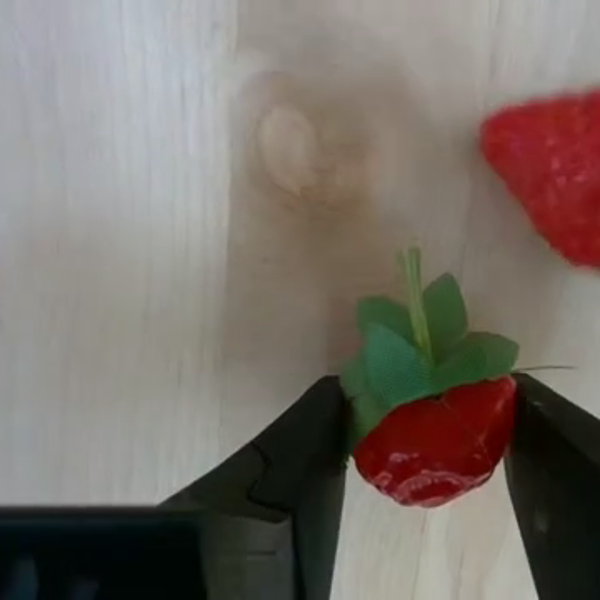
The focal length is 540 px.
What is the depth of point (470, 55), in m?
0.099
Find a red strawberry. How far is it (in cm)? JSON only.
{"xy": [429, 455], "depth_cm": 8.3}
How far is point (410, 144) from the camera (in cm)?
10.1
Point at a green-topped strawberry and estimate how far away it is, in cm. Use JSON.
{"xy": [429, 385], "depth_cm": 8.4}
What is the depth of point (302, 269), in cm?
10.5
